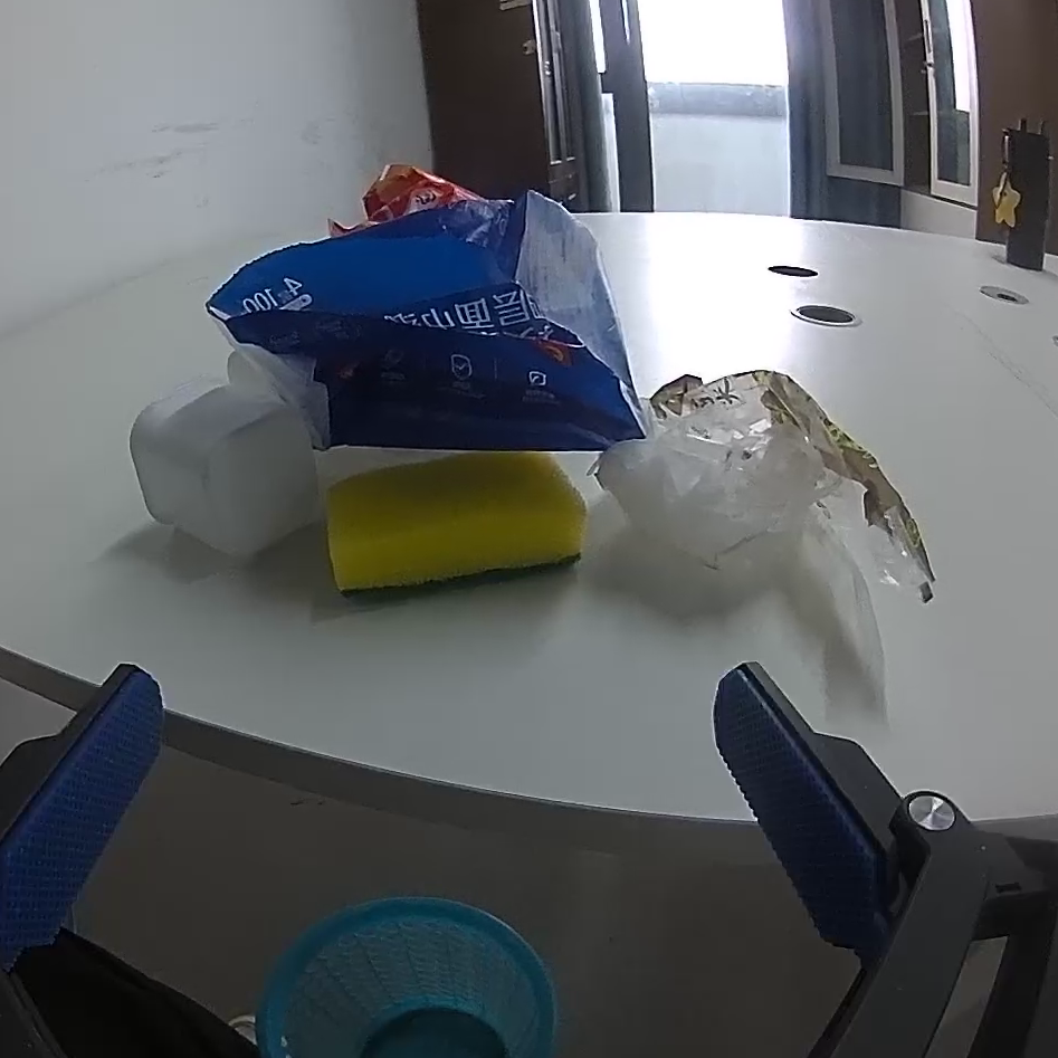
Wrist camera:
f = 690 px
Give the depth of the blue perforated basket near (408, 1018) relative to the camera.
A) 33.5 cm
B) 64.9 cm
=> B
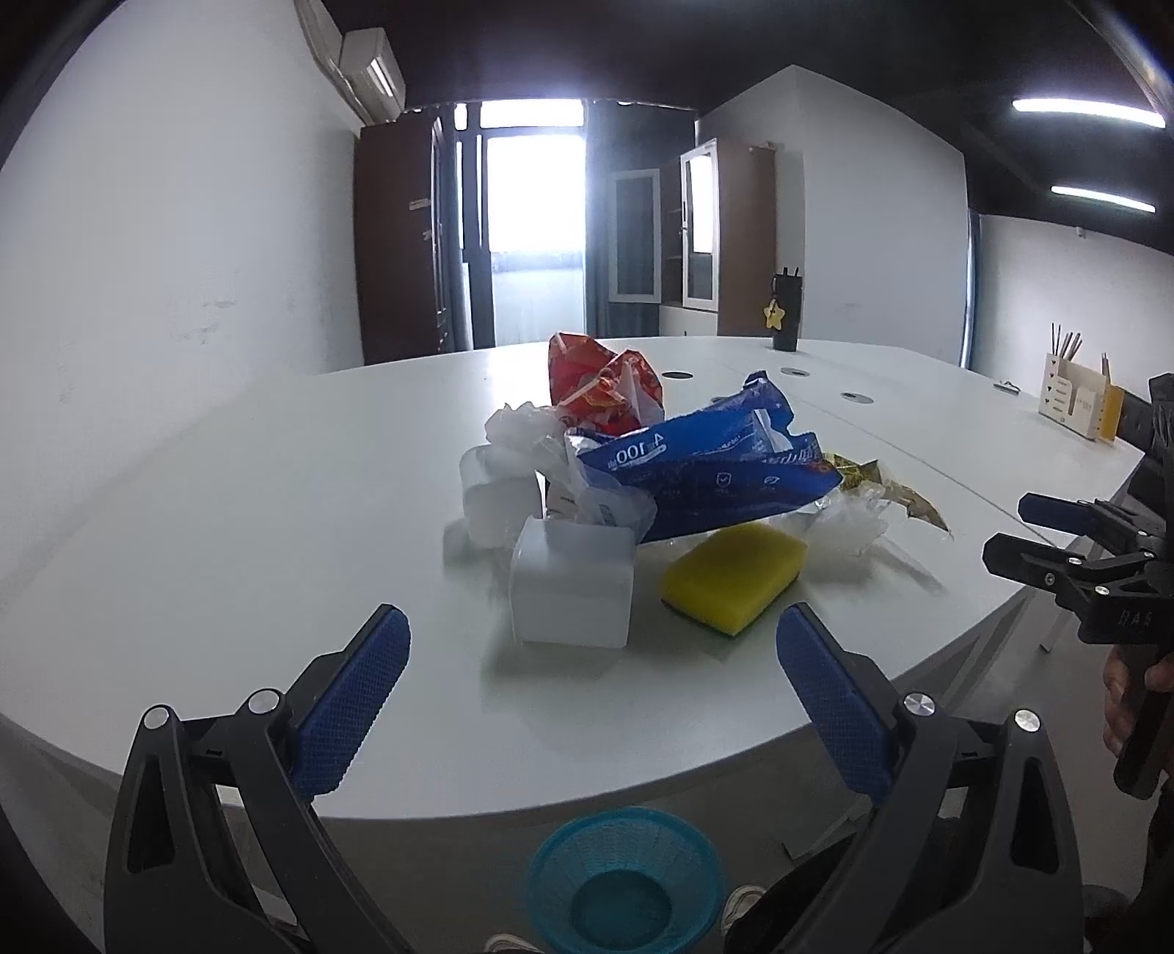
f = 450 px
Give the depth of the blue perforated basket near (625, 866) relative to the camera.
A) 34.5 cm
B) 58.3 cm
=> B
